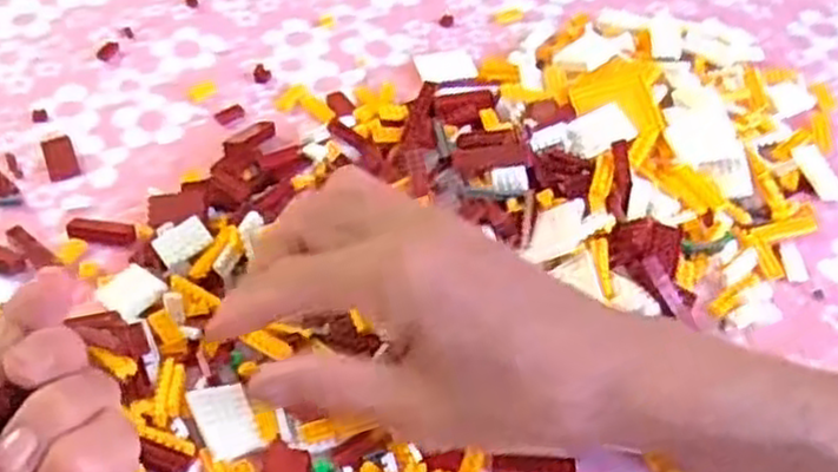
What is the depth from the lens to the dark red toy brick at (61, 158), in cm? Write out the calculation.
Edges: (54, 136), (67, 179)
True size across the view ≈ 2.4 cm
Apparent size = √((67 − 54)² + (179 − 136)²) = 45 px
Focal length ≈ 870 px
Depth = focal length × true size ÷ apparent size = 870 × 2.4 ÷ 45 = 46.4 cm
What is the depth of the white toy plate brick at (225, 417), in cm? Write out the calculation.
Edges: (210, 387), (240, 456)
True size across the view ≈ 3.0 cm
Apparent size = √((240 − 210)² + (456 − 387)²) = 75 px
Depth = focal length × true size ÷ apparent size = 870 × 3.0 ÷ 75 = 34.8 cm
